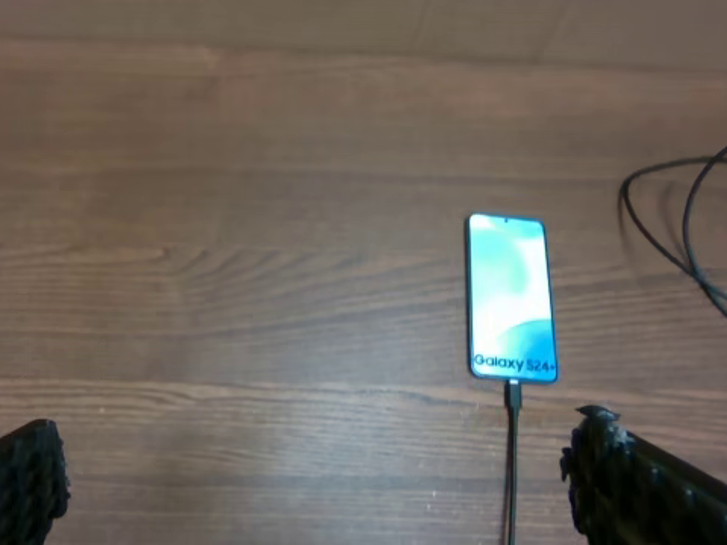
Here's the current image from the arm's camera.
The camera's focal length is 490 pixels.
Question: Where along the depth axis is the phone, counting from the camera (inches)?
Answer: From where the picture was taken, the phone is about 18 inches away.

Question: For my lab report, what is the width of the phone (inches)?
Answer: Measured across, the phone comes to 3 inches.

